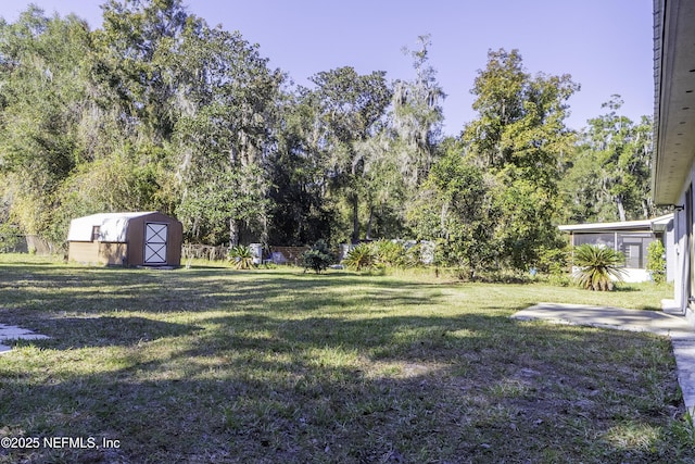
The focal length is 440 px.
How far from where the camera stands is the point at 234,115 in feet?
71.9

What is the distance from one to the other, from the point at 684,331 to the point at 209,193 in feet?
62.3

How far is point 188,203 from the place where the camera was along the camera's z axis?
20797 millimetres

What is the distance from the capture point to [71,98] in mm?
23641

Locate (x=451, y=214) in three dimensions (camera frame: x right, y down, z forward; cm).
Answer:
(321, -54, 1369)

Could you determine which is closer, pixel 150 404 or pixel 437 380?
pixel 150 404

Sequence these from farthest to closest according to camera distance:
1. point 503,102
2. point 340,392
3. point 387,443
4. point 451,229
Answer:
point 503,102
point 451,229
point 340,392
point 387,443

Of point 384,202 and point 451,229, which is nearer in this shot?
point 451,229

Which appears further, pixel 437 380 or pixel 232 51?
pixel 232 51

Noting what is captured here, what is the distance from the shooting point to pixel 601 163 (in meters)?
27.0

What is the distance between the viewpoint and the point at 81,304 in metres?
6.88

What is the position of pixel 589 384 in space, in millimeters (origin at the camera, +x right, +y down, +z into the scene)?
(1905, 1198, 3488)

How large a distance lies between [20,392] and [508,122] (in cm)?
1995

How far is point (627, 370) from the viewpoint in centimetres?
388

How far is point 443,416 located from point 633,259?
56.9 ft

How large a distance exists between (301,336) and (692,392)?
3486 millimetres

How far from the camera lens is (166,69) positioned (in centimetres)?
2303

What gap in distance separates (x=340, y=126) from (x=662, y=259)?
62.0 ft

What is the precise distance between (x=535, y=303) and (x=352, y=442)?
6877mm

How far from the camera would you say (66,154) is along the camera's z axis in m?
23.3

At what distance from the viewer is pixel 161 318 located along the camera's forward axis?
585cm

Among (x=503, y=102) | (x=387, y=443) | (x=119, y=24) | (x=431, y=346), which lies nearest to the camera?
(x=387, y=443)

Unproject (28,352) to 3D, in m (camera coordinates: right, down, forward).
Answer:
(-2.83, 1.07, 3.93)
